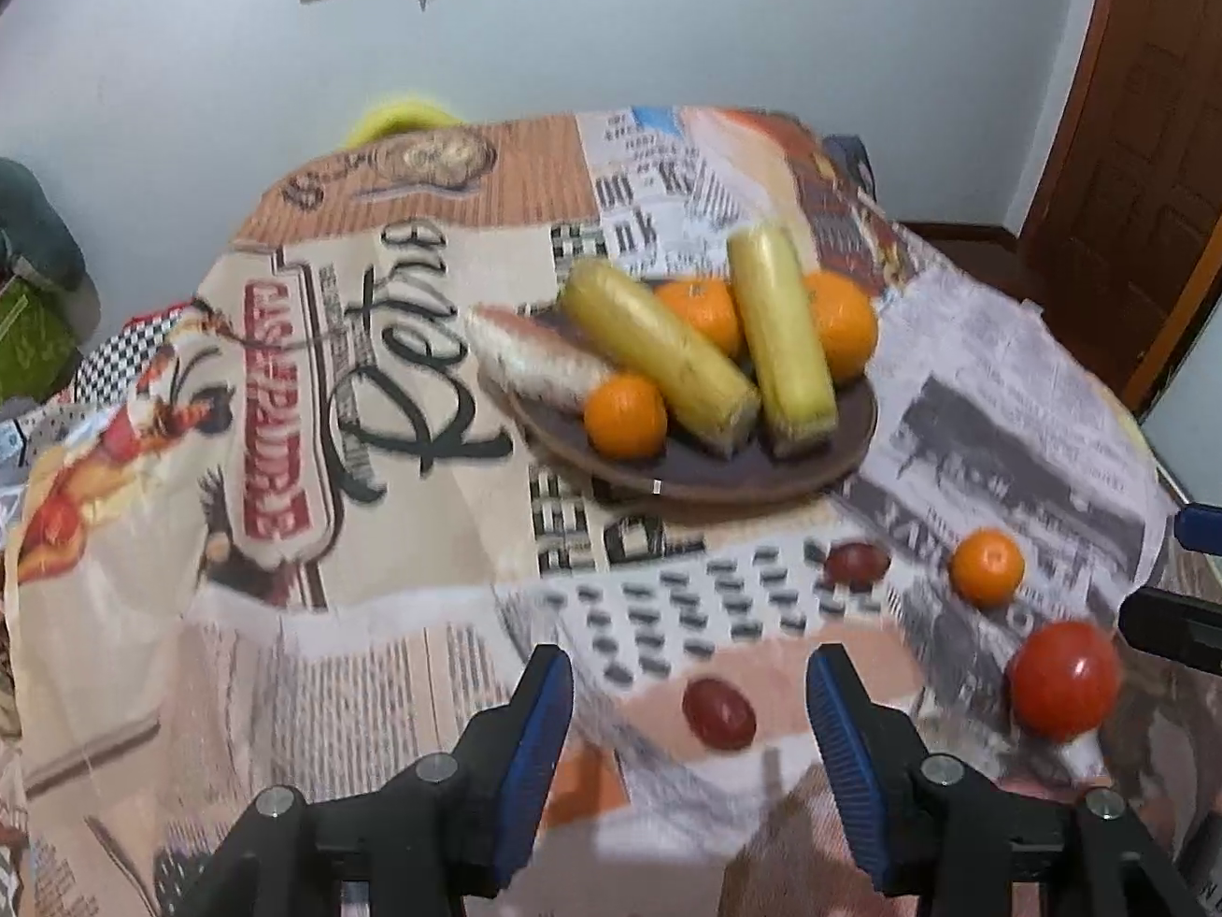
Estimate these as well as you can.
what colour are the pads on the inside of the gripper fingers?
the pads on the inside of the fingers are blue.
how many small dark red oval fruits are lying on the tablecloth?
two of them
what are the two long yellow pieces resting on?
they're resting on the brown plate with the other food.
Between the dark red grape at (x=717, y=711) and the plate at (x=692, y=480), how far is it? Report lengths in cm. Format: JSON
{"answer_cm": 10.0}
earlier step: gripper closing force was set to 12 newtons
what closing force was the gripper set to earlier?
12 newtons
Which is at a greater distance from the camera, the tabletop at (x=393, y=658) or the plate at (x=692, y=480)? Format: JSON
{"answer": "plate"}
